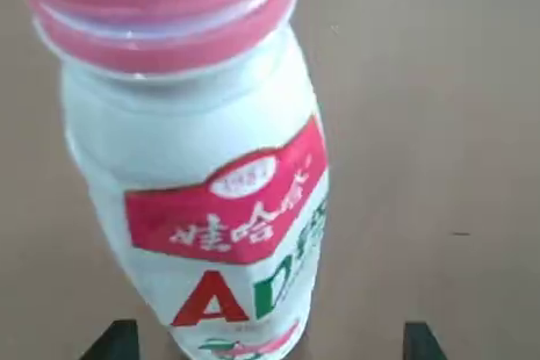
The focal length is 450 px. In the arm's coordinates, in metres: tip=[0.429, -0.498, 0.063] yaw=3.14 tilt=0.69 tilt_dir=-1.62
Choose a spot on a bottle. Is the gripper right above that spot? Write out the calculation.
Bottle: pixel (216, 200)
Spot straight below the gripper: (274, 329)
Gap right in the image ≈ -0.009 m
Gap up in the image ≈ 0.001 m
Image right, in the arm's axes = (cos(yaw), sin(yaw)) = (cos(3.14), sin(3.14)) = (-1.000, 0.002)
Image up, in the arm's axes = (-sin(yaw), cos(yaw)) = (-0.002, -1.000)
Move = gap right · image right + gap up · image up = -0.009 · (-1.000, 0.002) + 0.001 · (-0.002, -1.000) = (0.009, -0.001) m
New position = tip + move = (0.429, -0.498) + (0.009, -0.001) = (0.438, -0.499) m
Length of the move = √(0.009² + (-0.001)²) = 0.009 m
Lined up (within 0.02 m)? 0.009 < 0.02, so yes
